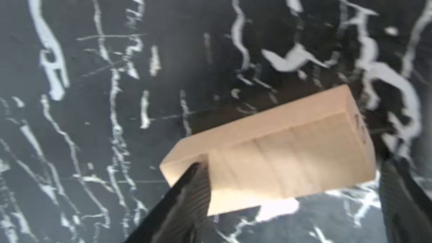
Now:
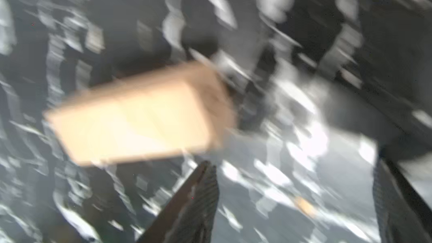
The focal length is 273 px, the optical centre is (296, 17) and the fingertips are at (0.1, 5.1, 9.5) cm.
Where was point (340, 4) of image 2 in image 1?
out of view
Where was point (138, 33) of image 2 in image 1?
[205, 46]
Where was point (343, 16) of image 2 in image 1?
out of view
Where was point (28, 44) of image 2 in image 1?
[86, 84]
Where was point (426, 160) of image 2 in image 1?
out of view
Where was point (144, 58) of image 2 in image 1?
[212, 73]
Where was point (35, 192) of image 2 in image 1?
out of view
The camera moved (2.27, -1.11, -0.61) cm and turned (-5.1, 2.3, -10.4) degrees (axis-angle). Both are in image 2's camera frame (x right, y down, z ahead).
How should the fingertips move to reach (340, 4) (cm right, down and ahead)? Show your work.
Same point in image 1: out of view, so can't triangulate
Estimated depth ≈ 8.2 cm
Right of the camera = (x − centre x) × depth / focal length = (340 − 296) × 8.2 / 273 = 1.3 cm
Down from the camera = (y − centre y) × depth / focal length = (4 − 17) × 8.2 / 273 = -0.4 cm
From the fingertips = (right, down, depth) − fingertips = (1.3, -0.4, 8.2) − (0.1, 5.1, 9.5) = (1.2, -5.5, -1.3) cm
Between the fingers? no
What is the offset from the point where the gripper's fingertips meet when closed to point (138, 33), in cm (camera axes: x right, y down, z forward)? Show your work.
Same point in image 1: (205, 46)
Lens distortion: small
With the camera's turn undone = (205, 46) rotated by (5.1, -2.3, 10.4) degrees = (191, 4)
Parallax in x = 191 − 138 = 53 px
Pixels from centre = 191 − 296 = -105 px
Depth = (focal length × move right − pixels from centre × move ahead) / parallax = (273 × 2.27 − (-105) × (-0.61)) / 53 = (619.71 − 64.05) / 53 = 555.66 / 53 = 10.5 cm
Right of the camera = (x − centre x) × depth / focal length = (138 − 296) × 10.5 / 273 = -6.1 cm
Down from the camera = (y − centre y) × depth / focal length = (33 − 17) × 10.5 / 273 = 0.6 cm
From the fingertips = (right, down, depth) − fingertips = (-6.1, 0.6, 10.5) − (0.1, 5.1, 9.5) = (-6.2, -4.5, 1.0) cm
Between the fingers? no
